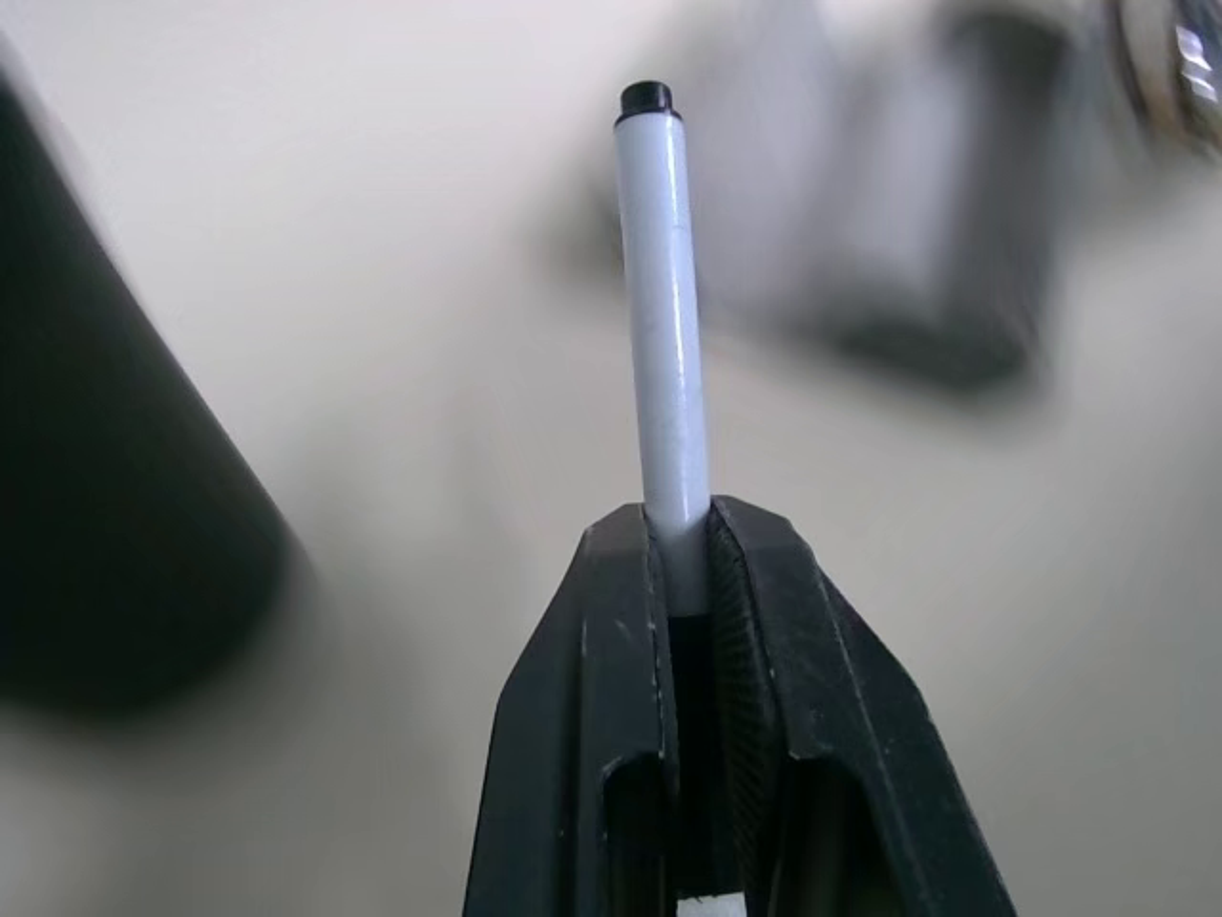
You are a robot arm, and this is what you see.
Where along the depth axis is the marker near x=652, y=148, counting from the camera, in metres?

0.090 metres

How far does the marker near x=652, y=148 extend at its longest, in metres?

0.064 metres

